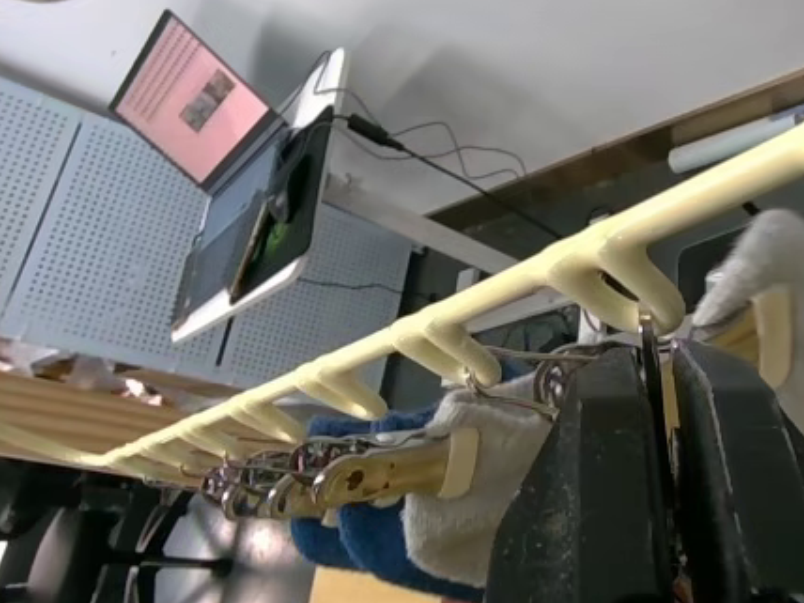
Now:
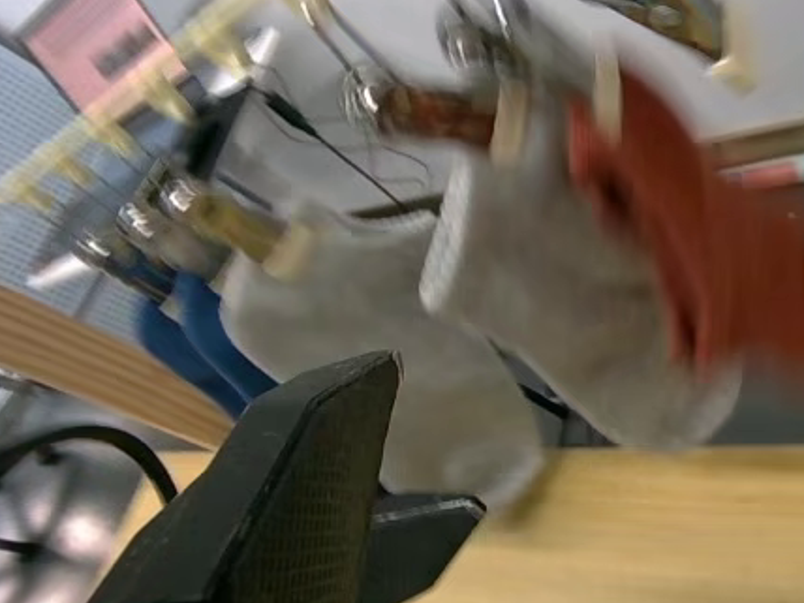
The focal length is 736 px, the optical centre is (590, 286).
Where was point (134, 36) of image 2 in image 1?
[214, 86]
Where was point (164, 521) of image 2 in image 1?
on the gripper
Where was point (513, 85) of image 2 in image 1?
moved
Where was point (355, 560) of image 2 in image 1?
on the gripper
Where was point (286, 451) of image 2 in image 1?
on the gripper
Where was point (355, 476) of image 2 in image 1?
on the gripper
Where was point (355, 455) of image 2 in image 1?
on the gripper
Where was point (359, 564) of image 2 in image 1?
on the gripper
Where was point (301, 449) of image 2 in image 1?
on the gripper
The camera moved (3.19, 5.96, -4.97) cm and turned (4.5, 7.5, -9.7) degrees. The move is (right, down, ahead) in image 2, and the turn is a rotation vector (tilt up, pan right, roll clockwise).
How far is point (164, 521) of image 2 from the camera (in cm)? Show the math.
Match in image 1: it moves with the camera, so can't triangulate
Depth by eye: about 6.3 cm
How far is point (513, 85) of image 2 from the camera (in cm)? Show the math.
Match in image 1: it moved, so can't triangulate
Depth by eye: about 21.0 cm
